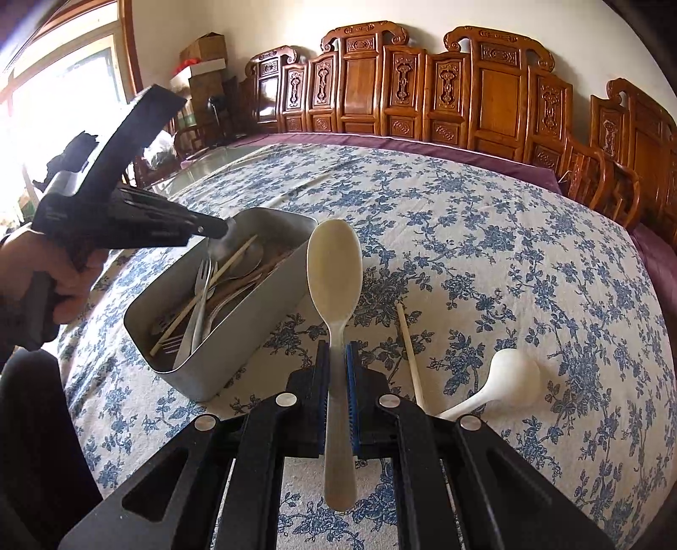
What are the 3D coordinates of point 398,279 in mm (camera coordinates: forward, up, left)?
(263, 6, -63)

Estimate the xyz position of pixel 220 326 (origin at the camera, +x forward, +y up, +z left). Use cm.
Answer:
(17.3, -3.0, 8.4)

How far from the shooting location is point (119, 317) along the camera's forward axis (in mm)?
265

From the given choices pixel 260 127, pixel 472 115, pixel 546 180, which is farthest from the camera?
pixel 260 127

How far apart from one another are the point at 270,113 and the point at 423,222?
5.422 ft

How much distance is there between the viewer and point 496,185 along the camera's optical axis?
0.415 m

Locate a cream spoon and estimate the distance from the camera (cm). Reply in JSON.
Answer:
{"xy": [334, 262], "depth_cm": 14.6}

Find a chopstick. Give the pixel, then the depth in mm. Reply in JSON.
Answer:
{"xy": [408, 350], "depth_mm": 199}

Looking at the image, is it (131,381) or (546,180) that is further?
(546,180)

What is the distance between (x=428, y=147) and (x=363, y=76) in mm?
564

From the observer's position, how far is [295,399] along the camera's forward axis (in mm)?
78

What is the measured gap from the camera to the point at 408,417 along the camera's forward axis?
69mm

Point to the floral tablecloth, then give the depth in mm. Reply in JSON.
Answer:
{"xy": [508, 254], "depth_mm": 273}

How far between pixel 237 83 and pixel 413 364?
7.239 ft

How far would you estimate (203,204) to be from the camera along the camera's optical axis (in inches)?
18.60

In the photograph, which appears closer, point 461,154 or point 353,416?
point 353,416

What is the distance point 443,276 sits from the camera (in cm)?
25.8

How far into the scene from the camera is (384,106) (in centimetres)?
105.2

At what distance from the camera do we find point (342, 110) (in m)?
1.183

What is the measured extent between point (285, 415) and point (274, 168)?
605 millimetres
